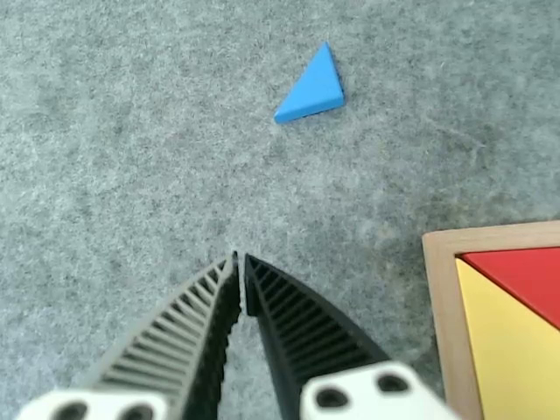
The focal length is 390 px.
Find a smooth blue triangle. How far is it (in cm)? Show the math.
Pixel: (311, 87)
Edges: (298, 80), (337, 107)
Span in the image = √((337 − 298)² + (107 − 80)²) = 47 px
Actual span ≈ 2.3 cm
Distance from the camera = focal length × actual span ÷ span in the image = 390 × 2.3 ÷ 47 = 19.1 cm
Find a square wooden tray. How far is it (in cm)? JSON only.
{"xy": [439, 325], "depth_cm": 15.0}
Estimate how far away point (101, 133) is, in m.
0.204
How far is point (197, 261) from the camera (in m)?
0.178
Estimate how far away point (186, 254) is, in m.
0.180
